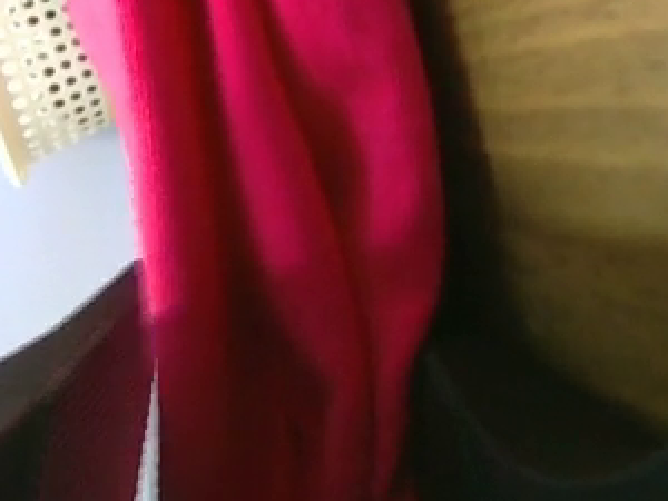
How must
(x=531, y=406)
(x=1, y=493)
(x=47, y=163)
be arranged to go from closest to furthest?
(x=1, y=493), (x=531, y=406), (x=47, y=163)

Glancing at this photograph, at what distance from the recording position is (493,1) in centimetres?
8.7

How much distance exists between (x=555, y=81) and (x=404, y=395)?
4.1cm

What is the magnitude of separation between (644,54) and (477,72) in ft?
0.094

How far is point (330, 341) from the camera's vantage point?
104mm

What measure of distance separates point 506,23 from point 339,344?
0.041 m

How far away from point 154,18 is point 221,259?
2.9cm

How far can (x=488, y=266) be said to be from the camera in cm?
11.0

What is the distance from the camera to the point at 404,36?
0.315ft

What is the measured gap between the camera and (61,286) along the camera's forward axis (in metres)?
0.743

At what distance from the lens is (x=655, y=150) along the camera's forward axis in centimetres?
7.1

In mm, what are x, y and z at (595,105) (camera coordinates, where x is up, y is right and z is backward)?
(13, 23, -77)

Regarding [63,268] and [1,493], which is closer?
[1,493]

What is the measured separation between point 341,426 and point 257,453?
0.49 inches

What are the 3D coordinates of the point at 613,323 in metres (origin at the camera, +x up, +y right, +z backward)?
(-0.007, 0.027, -0.087)

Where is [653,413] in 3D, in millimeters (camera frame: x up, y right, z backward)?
(-15, 30, -86)

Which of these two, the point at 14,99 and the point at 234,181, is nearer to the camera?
the point at 234,181

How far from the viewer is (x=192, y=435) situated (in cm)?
10.5

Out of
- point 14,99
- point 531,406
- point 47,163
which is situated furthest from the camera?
point 47,163

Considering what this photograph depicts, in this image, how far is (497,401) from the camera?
8.9 centimetres

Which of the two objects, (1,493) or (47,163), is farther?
(47,163)

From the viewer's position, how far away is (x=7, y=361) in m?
0.102
